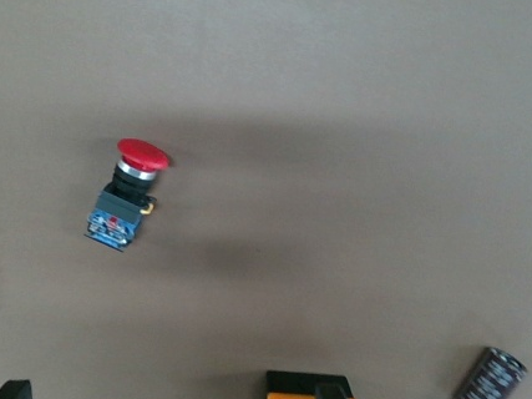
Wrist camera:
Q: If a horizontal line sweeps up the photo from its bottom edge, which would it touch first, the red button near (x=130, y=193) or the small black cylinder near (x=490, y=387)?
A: the small black cylinder
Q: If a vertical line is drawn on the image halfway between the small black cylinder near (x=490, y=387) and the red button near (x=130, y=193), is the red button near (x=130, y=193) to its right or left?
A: left
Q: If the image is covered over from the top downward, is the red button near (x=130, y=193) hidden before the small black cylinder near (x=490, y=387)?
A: yes
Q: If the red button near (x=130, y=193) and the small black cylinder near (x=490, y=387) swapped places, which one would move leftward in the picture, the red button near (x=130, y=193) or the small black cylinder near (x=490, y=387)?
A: the small black cylinder
